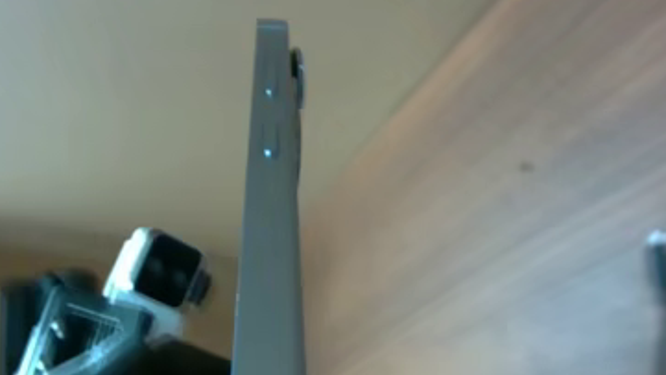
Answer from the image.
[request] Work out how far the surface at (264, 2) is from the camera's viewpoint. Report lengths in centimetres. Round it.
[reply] 56
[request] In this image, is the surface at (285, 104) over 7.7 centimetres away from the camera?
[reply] yep
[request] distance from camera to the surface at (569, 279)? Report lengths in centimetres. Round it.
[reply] 42
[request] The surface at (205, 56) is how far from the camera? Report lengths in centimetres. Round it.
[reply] 62
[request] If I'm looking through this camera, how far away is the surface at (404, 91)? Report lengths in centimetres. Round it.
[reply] 68
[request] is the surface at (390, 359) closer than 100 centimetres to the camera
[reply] yep
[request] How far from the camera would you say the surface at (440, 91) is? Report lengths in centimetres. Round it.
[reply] 62
